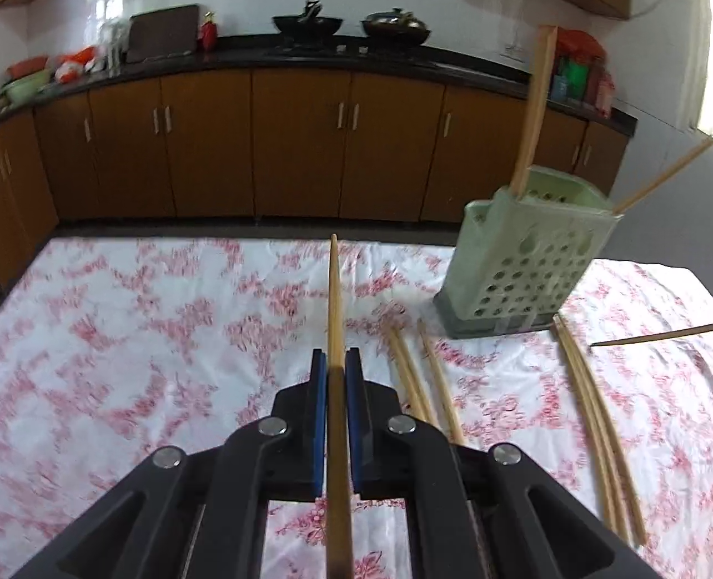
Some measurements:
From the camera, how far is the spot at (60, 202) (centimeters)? ~122.1cm
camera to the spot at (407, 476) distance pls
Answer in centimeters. ~6.8cm
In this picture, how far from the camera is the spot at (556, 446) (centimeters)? ~21.5cm
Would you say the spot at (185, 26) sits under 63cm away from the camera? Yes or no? No
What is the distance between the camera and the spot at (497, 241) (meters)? ~0.221m
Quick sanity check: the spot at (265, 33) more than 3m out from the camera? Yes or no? No
